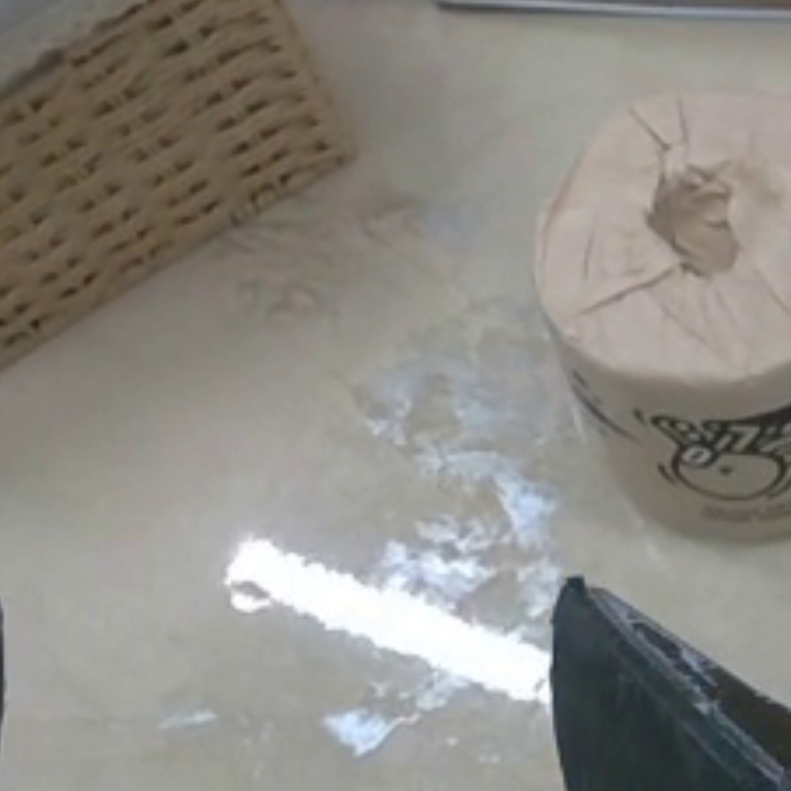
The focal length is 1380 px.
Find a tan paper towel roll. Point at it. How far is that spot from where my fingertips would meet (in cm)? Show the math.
Where the fingertips would meet: at (270, 614), depth ≈ 14.9 cm
Tan paper towel roll: at (726, 236), depth ≈ 39.5 cm
Forward = object depth - fingertip depth = 39.5 - 14.9 = 24.6 cm
Right of the fingertips ≈ 12.9 cm
Down from the fingertips ≈ -7.9 cm
Total distance = sqrt(forward^2 + right^2 + down^2) = sqrt(24.6^2 + 12.9^2 + (-7.9)^2) = 28.9 cm
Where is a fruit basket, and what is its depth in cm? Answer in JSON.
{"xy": [110, 96], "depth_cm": 52.9}
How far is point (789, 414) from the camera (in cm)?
39.5
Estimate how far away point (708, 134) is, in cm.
41.2
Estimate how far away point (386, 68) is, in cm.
61.8
